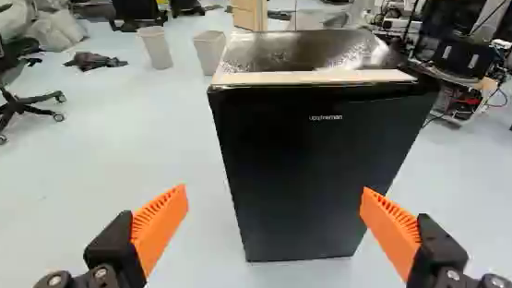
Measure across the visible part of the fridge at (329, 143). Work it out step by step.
True size: about 46.0 cm
Edge pixels: (220, 150), (415, 138)
Size in the image = sqrt((415 - 220)^2 + (150 - 138)^2) = 195 px
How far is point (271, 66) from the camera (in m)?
0.518
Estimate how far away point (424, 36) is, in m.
2.377
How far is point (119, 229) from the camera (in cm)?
11.7
